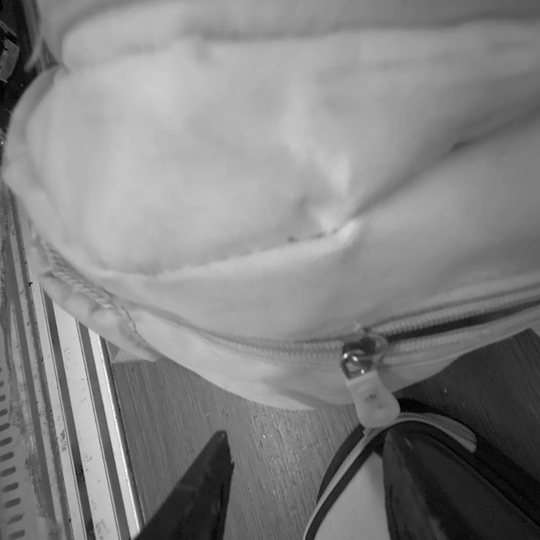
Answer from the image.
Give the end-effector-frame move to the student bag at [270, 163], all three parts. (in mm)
7 to the left, 78 up, 3 forward
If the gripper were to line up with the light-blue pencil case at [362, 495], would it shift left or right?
right
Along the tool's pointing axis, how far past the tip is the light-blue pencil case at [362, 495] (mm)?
21
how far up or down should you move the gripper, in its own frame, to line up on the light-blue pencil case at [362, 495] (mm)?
65 down
